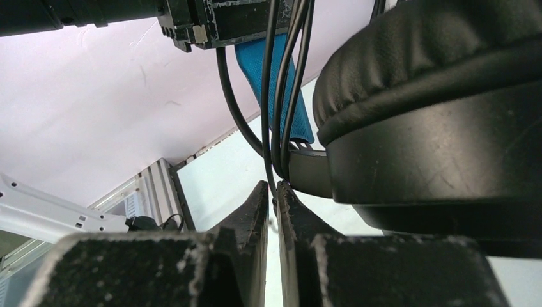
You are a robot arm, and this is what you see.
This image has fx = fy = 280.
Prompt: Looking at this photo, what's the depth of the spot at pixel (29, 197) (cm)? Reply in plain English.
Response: Close to 34.4 cm.

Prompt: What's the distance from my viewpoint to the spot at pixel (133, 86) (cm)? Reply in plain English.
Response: 60.5 cm from the camera.

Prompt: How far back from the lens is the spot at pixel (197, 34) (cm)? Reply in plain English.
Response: Looks like 15.4 cm.

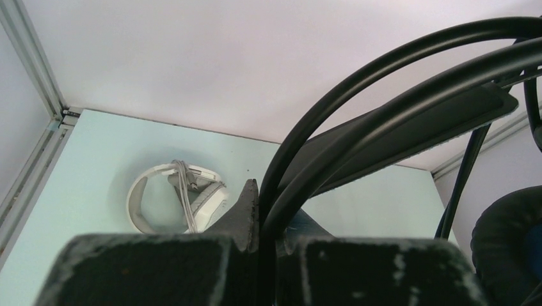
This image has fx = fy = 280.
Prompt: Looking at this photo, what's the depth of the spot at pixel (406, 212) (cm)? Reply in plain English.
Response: Close to 84.6 cm.

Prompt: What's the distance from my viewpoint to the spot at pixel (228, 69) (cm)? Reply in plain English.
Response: 61.5 cm from the camera.

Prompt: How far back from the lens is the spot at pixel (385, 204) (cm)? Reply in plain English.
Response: Looks like 83.8 cm.

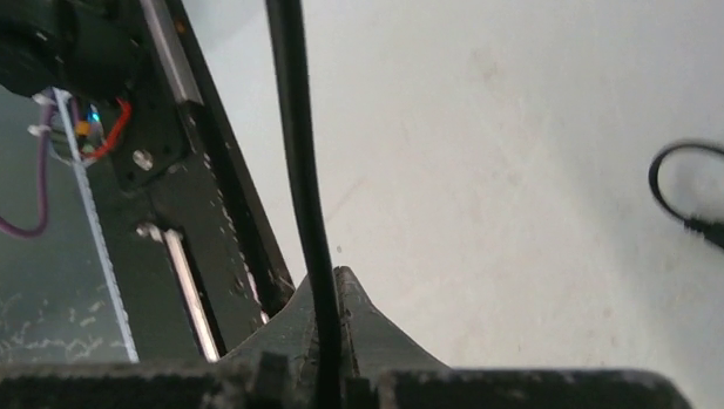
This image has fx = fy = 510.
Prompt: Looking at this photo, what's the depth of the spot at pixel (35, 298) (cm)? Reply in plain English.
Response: Close to 42.1 cm.

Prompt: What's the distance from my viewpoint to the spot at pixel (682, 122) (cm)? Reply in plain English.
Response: 25.1 cm from the camera.

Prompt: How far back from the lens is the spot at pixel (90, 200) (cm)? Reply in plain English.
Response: Looks like 40.4 cm.

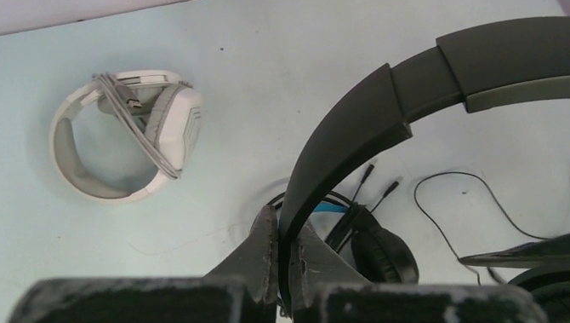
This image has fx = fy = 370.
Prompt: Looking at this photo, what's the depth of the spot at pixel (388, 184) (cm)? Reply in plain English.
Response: Close to 56.9 cm.

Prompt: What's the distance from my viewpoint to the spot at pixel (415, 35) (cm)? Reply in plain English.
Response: 65.9 cm from the camera.

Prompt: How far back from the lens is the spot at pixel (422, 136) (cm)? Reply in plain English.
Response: Looks like 60.0 cm.

